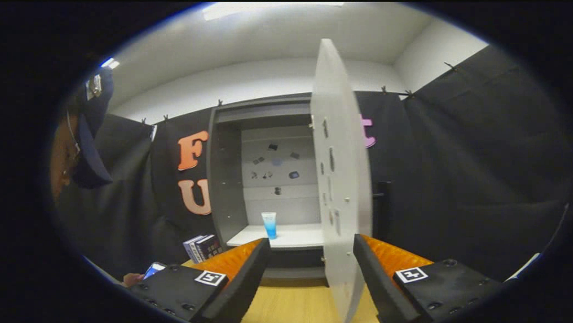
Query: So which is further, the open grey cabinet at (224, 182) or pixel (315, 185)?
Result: pixel (315, 185)
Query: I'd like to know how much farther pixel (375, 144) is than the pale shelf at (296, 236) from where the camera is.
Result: 36.7 centimeters
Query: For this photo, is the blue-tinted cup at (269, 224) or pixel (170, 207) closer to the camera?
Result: the blue-tinted cup at (269, 224)
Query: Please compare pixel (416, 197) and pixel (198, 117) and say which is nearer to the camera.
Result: pixel (416, 197)
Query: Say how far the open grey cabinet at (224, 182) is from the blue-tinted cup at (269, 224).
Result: 25.9 centimeters
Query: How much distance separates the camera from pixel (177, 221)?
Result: 111.0 centimeters
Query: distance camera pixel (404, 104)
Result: 107.1 centimeters
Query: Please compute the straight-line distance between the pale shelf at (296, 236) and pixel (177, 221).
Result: 99.3 centimeters
